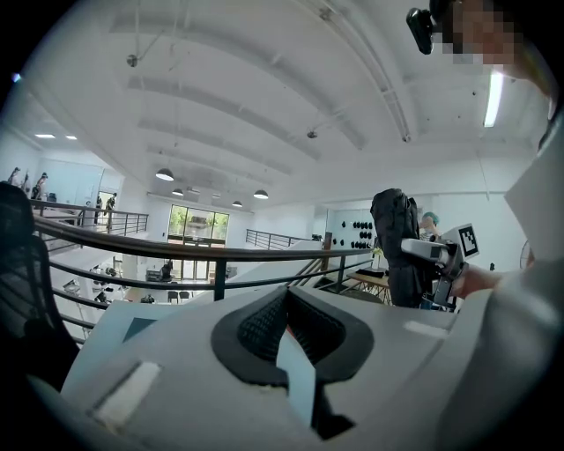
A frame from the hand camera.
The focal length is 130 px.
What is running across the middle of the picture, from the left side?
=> It's a dark metal railing with horizontal bars.
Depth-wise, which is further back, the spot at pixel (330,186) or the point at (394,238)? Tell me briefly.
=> That's the spot at pixel (330,186).
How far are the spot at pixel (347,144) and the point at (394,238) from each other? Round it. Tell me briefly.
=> ~406 cm
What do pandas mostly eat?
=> Bamboo.
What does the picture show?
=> It's a fisheye view from a gripper on the upper level of a bright white room, with a railing, hanging lamps, a large window, a few people in the background and a person close by on the right holding a device.
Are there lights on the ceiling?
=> Yes, several.
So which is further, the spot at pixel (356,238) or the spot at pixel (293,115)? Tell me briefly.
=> I think the spot at pixel (356,238).
